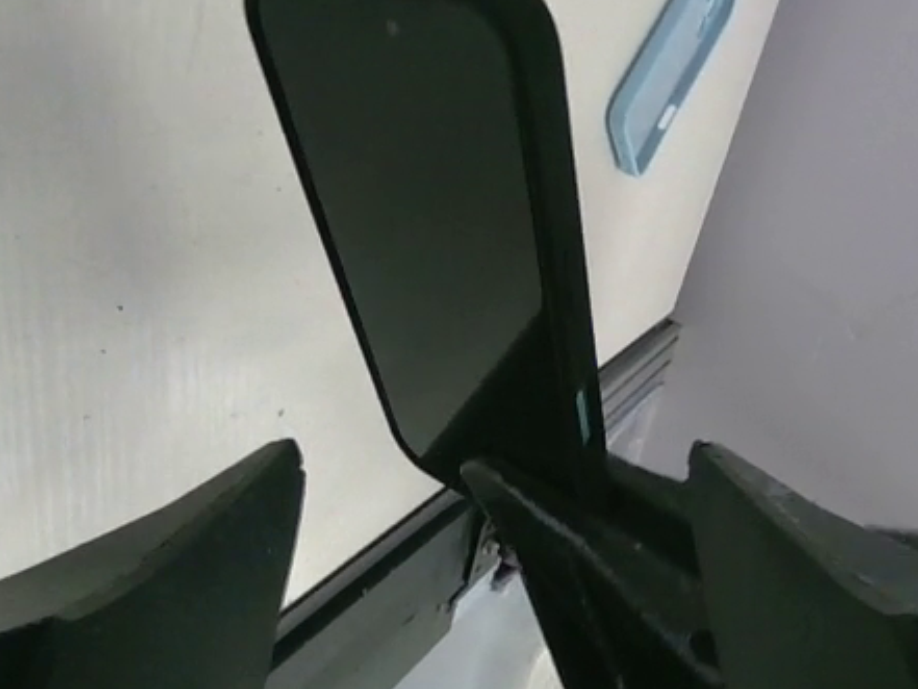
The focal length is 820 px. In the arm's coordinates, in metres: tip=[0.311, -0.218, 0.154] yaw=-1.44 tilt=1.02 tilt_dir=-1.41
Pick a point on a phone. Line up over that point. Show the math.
Phone: pixel (411, 69)
Going straight down, the gripper lands at: (12, 210)
Error right in the picture ≈ 0.035 m
Error up in the picture ≈ 0.049 m
Picture right, in the arm's axes = (cos(yaw), sin(yaw)) = (cos(-1.44), sin(-1.44)) = (0.130, -0.991)
Picture up, in the arm's axes = (-sin(yaw), cos(yaw)) = (0.991, 0.130)
Move = error right × picture right + error up × picture up = 0.035 × (0.130, -0.991) + 0.049 × (0.991, 0.130) = (0.053, -0.028) m
Goal = tip + move = (0.311, -0.218) + (0.053, -0.028) = (0.364, -0.246) m
Distance to move = √(0.053² + (-0.028)²) = 0.060 m
Lined up already (within 0.02 m)? 0.060 ≥ 0.02, so no
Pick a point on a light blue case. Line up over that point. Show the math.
Light blue case: pixel (667, 67)
Going straight down, the gripper lands at: (12, 210)
Error right in the picture ≈ 0.383 m
Error up in the picture ≈ -0.139 m (measured in the arm's xy plane; from this camera angle, the point appears above the landing spot)
Picture right, in the arm's axes = (cos(yaw), sin(yaw)) = (cos(-1.44), sin(-1.44)) = (0.130, -0.991)
Picture up, in the arm's axes = (-sin(yaw), cos(yaw)) = (0.991, 0.130)
Move = error right × picture right + error up × picture up = 0.383 × (0.130, -0.991) + (-0.139) × (0.991, 0.130) = (-0.088, -0.398) m
Goal = tip + move = (0.311, -0.218) + (-0.088, -0.398) = (0.223, -0.616) m
Distance to move = √((-0.088)² + (-0.398)²) = 0.408 m
Lined up already (within 0.02 m)? 0.408 ≥ 0.02, so no
